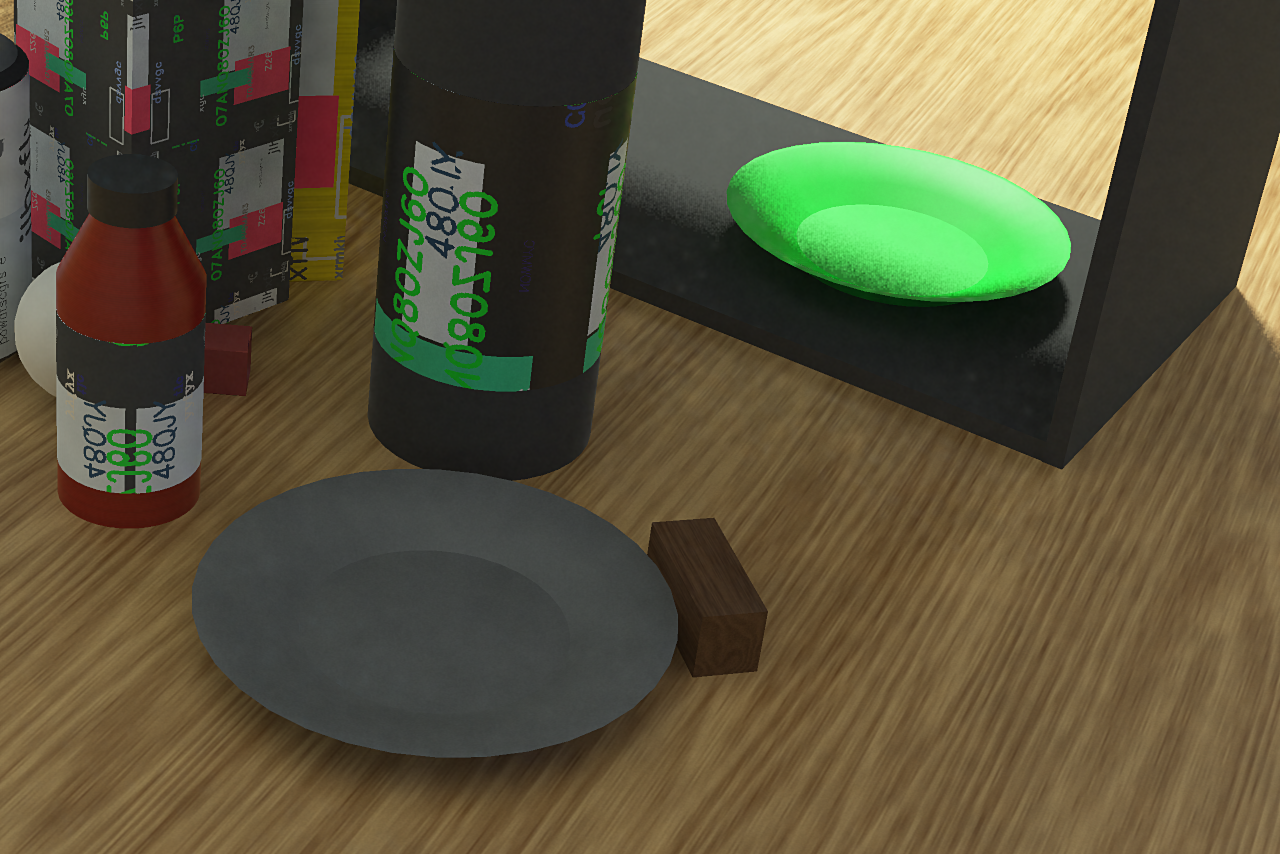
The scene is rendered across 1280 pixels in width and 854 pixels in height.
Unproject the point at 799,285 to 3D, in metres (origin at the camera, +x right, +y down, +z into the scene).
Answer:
(0.070, -0.062, 1.052)

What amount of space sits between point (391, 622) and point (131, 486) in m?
0.11

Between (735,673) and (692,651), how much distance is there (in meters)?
0.02

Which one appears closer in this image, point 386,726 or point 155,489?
point 386,726

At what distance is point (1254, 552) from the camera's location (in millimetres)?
927

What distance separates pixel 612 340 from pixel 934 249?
17.3 centimetres

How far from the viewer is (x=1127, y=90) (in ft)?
4.32

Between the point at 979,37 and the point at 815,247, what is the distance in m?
0.33

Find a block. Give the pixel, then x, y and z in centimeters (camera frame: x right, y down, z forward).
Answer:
(227,359), at (-16.0, -2.6, 92.5)

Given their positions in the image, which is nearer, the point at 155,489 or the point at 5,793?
the point at 5,793

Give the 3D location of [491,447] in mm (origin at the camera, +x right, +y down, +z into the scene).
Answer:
(-56, 8, 896)

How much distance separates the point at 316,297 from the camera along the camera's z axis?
100.9 cm

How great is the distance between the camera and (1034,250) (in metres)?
1.08

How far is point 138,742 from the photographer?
2.468 ft

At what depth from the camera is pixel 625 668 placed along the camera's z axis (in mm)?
794

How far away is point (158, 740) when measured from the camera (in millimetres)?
754

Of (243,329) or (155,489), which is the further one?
(243,329)

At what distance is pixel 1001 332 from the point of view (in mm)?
1037
